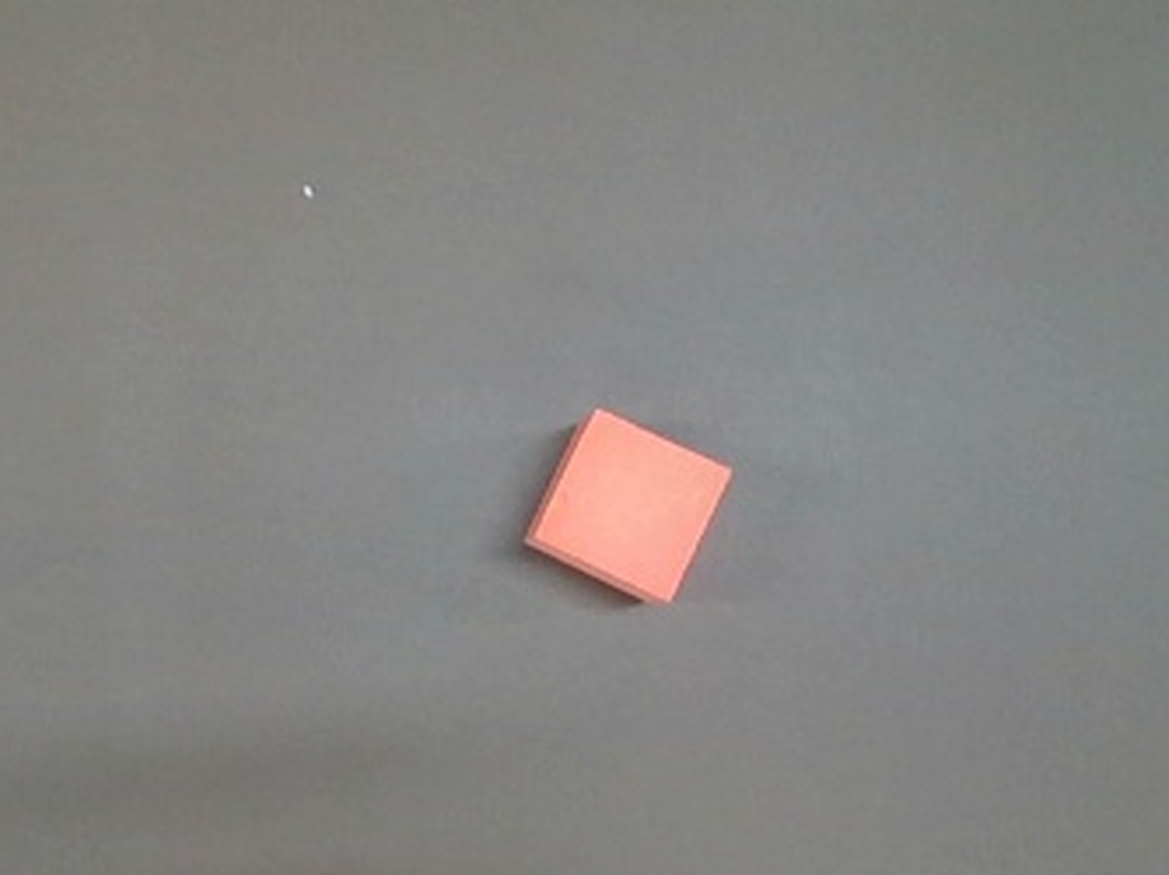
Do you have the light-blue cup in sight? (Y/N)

N

Where in the image do you see an orange cube, and how far from the camera (in mm)?

[631, 509], 552 mm

